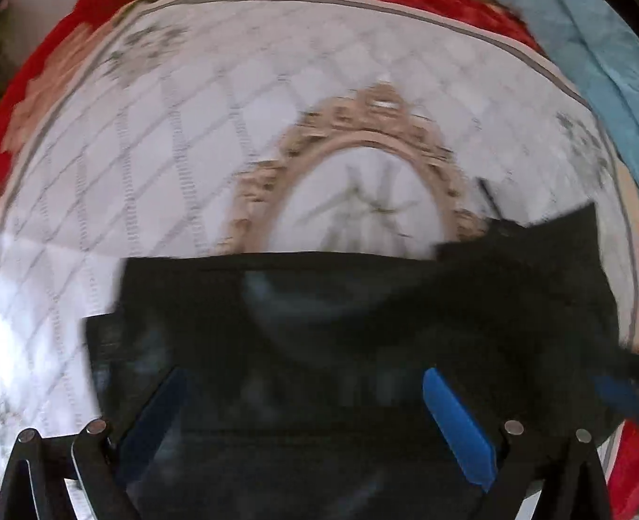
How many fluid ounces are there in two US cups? There are 16 US fluid ounces in two US cups.
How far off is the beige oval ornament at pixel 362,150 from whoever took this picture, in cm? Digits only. 21.4
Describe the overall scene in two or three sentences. A dark piece of fabric, possibly a garment, lies on a pale quilted surface decorated with an ornate oval frame design. Black gripper fingers with blue pads reach in from the bottom of the view. Red and light blue fabric can be seen around the edges.
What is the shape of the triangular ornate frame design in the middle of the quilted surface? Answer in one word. Oval
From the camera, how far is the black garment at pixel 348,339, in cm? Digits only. 17.1
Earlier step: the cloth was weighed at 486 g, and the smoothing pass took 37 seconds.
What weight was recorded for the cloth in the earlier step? 486 g
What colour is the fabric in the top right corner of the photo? Light blue
